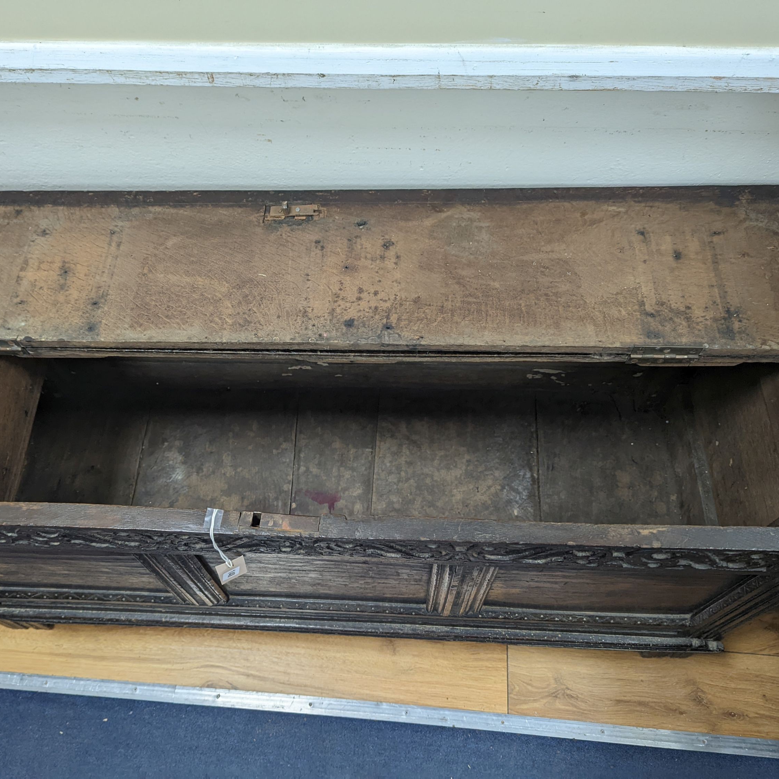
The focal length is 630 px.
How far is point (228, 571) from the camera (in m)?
1.217
